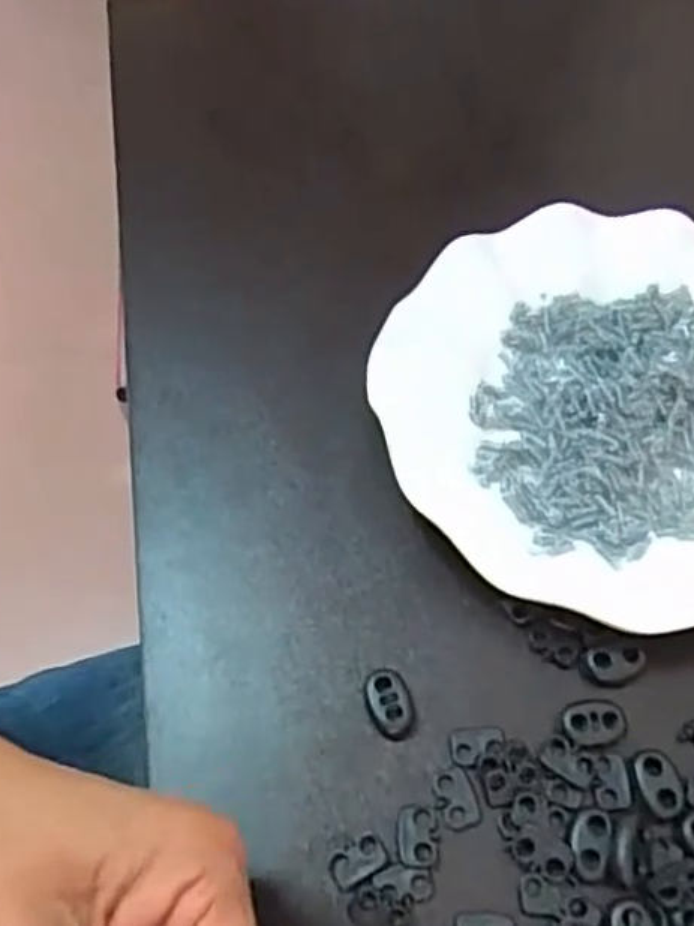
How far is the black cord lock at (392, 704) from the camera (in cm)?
30.1
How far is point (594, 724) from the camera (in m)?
0.30
